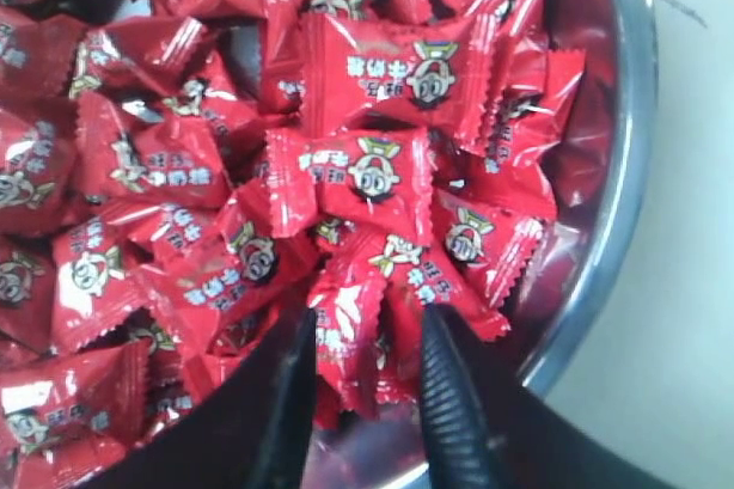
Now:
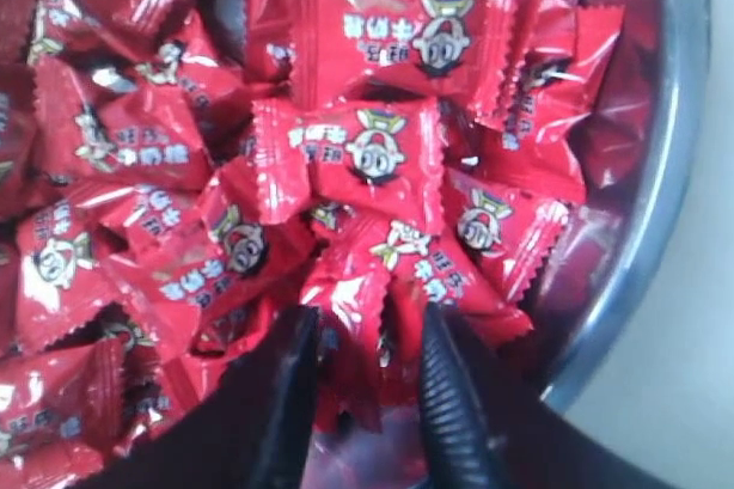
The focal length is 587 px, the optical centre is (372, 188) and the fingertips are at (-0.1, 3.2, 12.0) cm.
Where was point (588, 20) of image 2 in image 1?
[557, 62]
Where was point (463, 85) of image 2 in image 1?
[449, 117]
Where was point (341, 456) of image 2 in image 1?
[341, 453]
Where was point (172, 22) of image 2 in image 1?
[196, 61]
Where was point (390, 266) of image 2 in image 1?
[386, 274]
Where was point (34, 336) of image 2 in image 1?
[68, 339]
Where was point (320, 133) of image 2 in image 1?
[326, 157]
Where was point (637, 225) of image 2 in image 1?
[599, 238]
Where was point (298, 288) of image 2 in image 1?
[304, 296]
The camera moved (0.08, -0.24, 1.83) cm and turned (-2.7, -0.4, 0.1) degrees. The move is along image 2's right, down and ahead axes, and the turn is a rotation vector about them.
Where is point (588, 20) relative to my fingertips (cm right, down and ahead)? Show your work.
In image 1: (557, 62)
Lens distortion: small
Corrected for the turn = (557, 62) rotated by (2.7, 0.4, -0.1) degrees = (563, 32)
Shift in x = 563 - 588 = -25 px
Pixels from centre = 563 - 372 = 191 px
Depth = (focal length × move right - pixels from centre × move ahead) / shift = (587 × 0.08 - 191 × 1.83) / (-25) = (46.96 - 349.53) / (-25) = -302.57 / (-25) = 12.1 cm
Right of the camera = (x - centre x) × depth / focal length = (588 - 372) × 12.1 / 587 = 4.5 cm
Down from the camera = (y - centre y) × depth / focal length = (20 - 188) × 12.1 / 587 = -3.5 cm
Offset = (right, down, depth) - fingertips = (4.5, -3.5, 12.1) - (-0.1, 3.2, 12.0) = (4.6, -6.7, 0.1) cm
Between the fingers? no
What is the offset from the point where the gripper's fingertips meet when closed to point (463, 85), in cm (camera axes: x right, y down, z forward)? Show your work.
In image 1: (449, 117)
Lens distortion: small
Corrected for the turn = (449, 117) rotated by (2.7, 0.4, -0.1) degrees = (454, 89)
Shift in x = 454 - 463 = -9 px, too small to triangulate
Depth by eye ≈ 12.5 cm
Right of the camera = (x - centre x) × depth / focal length = (463 - 372) × 12.5 / 587 = 1.9 cm
Down from the camera = (y - centre y) × depth / focal length = (85 - 188) × 12.5 / 587 = -2.2 cm
Offset = (right, down, depth) - fingertips = (1.9, -2.2, 12.5) - (-0.1, 3.2, 12.0) = (2.0, -5.4, 0.5) cm
Between the fingers? no
